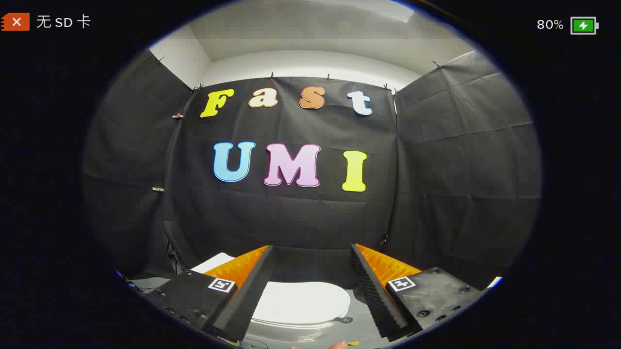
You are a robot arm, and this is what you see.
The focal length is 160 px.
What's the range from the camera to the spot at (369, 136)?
About 111.3 cm.
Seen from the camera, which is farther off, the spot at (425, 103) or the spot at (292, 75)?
The spot at (292, 75).
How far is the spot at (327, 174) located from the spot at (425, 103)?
Around 102.4 cm.
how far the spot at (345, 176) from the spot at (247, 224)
It's about 80.7 cm.
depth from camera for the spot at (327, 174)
Close to 106.4 cm.
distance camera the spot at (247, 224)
101.1 cm, roughly.
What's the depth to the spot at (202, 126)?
The depth is 98.7 cm.
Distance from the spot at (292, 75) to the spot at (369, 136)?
Looks like 96.2 cm.
